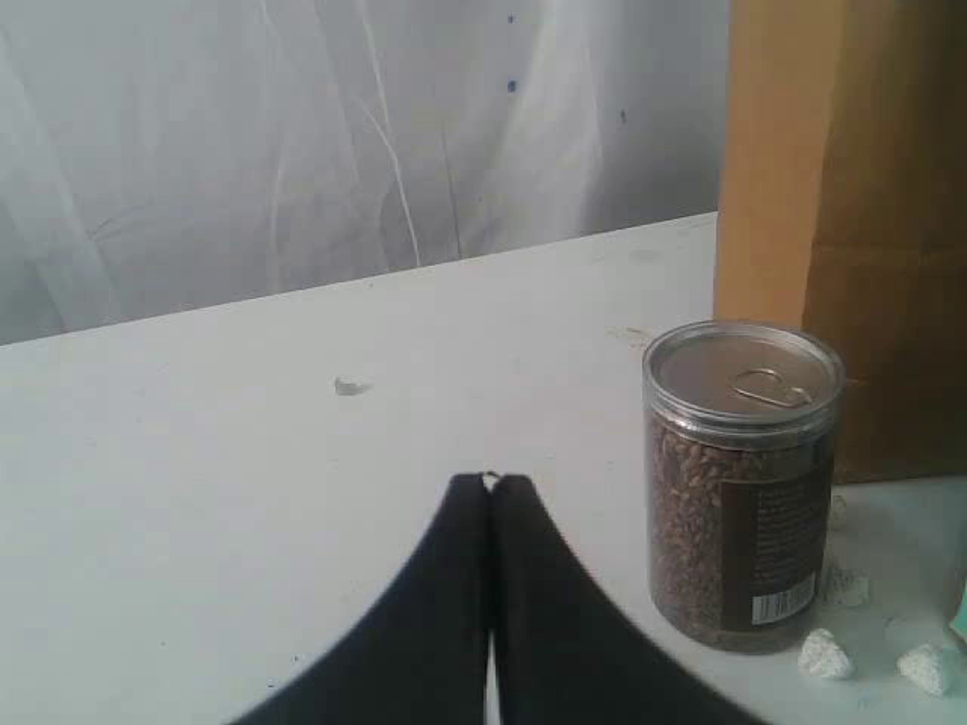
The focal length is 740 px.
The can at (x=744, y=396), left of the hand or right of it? Right.
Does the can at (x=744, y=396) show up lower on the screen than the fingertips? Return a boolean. False.
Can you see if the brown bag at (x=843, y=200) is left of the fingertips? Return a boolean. False
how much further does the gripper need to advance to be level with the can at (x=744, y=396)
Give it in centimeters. 14.3 centimeters.
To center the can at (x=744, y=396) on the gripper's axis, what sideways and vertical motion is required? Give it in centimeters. 9.3 centimeters to the right / 4.5 centimeters down.
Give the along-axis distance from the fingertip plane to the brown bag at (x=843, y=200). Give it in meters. 0.199 meters.
